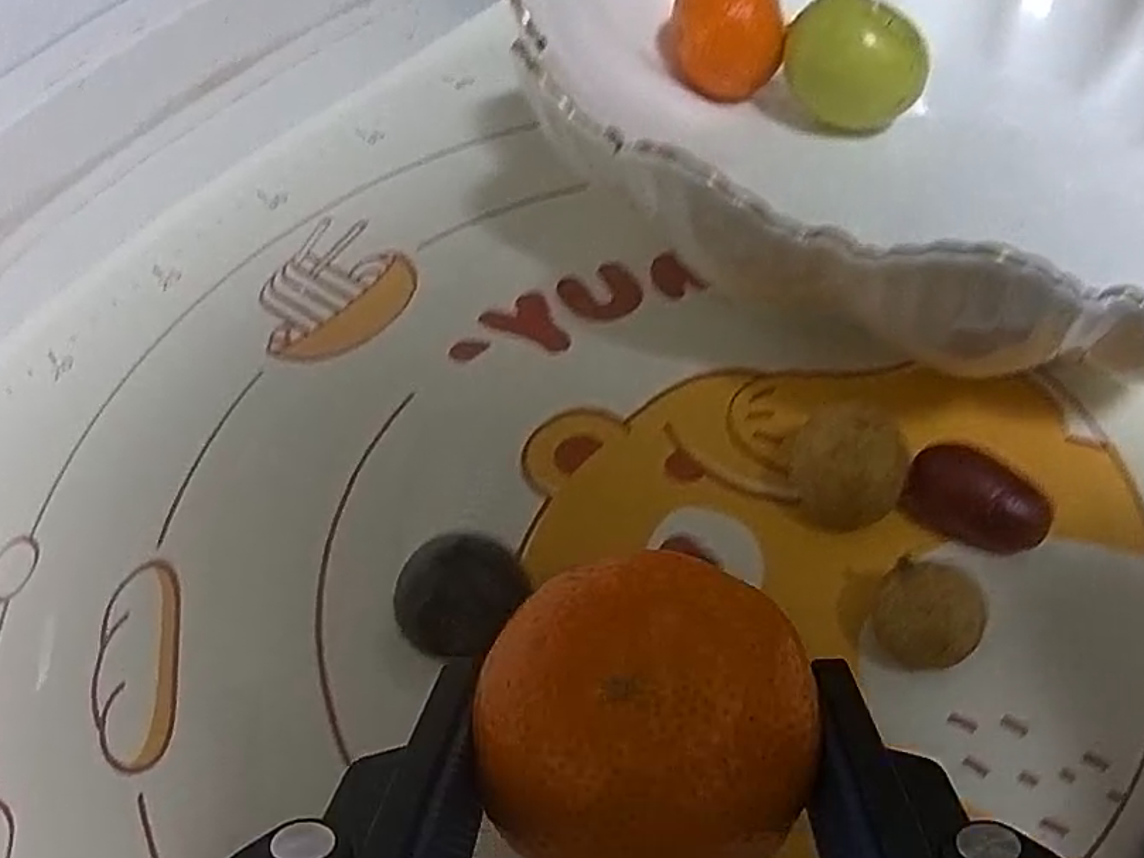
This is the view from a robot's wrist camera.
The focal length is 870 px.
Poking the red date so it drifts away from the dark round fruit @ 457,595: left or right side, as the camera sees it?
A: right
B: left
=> B
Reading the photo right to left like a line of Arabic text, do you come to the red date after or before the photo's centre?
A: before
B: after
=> A
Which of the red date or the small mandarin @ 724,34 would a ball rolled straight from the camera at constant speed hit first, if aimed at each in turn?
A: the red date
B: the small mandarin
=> A
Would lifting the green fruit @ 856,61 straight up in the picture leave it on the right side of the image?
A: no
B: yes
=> B
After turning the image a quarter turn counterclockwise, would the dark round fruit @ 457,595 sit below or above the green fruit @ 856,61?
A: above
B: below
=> B
